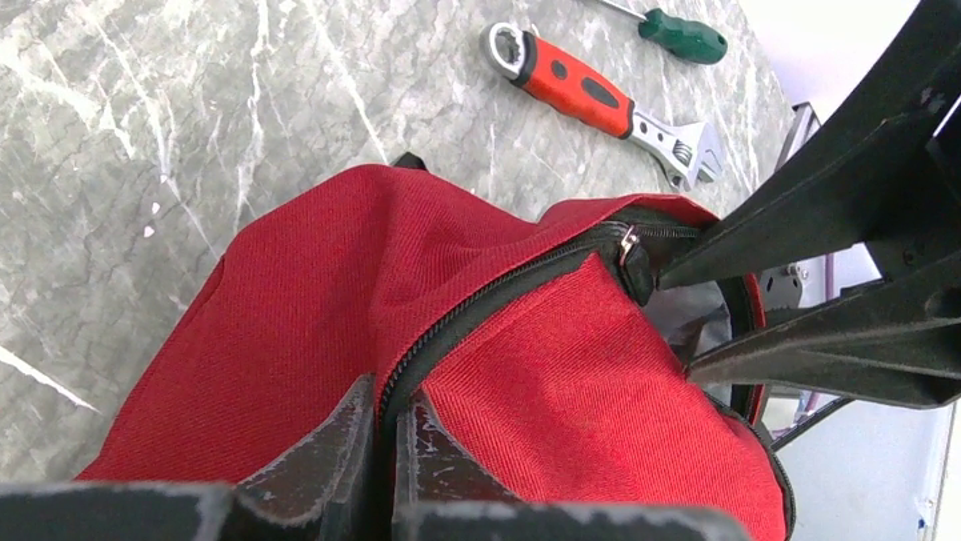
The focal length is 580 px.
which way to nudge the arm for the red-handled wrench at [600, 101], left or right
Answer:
Right
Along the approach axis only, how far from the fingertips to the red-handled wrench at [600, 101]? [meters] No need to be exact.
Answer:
0.28 m
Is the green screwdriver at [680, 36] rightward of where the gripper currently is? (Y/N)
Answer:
Y
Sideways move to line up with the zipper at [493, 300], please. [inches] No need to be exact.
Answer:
Right by 1 in
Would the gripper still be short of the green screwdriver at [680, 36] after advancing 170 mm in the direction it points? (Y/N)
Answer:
Y
